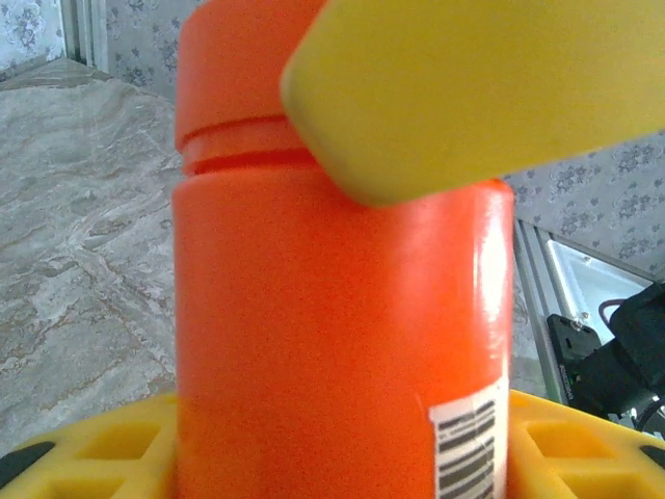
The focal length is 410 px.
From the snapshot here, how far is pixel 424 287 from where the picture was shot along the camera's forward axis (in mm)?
49

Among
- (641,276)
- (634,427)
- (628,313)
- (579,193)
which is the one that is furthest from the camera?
(641,276)

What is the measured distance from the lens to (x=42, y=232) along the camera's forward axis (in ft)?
1.18

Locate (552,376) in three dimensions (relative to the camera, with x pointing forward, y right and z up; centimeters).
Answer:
(44.8, 23.8, -14.0)

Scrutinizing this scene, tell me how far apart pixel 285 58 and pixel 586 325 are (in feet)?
2.00

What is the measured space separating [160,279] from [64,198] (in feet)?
0.44

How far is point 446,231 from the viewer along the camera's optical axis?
0.05m

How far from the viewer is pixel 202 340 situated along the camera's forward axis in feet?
0.18

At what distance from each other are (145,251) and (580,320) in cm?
53.6

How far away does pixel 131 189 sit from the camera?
1.415 ft

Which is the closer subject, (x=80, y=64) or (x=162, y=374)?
(x=162, y=374)

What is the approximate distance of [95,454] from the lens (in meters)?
0.06

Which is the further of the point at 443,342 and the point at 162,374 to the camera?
the point at 162,374

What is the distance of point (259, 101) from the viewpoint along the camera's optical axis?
0.161 feet

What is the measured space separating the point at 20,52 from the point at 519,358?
726 mm

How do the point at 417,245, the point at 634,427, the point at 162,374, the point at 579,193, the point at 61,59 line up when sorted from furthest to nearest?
the point at 579,193
the point at 61,59
the point at 634,427
the point at 162,374
the point at 417,245

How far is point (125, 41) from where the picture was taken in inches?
24.12

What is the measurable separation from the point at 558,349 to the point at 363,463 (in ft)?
1.66

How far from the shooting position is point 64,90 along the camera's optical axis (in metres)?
0.51

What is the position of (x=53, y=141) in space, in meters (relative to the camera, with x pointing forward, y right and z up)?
(0.442, -0.311, 0.118)

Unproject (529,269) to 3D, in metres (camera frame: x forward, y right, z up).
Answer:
(0.594, 0.281, -0.029)

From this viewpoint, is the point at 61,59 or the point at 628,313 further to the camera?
the point at 61,59

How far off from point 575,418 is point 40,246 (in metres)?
0.41
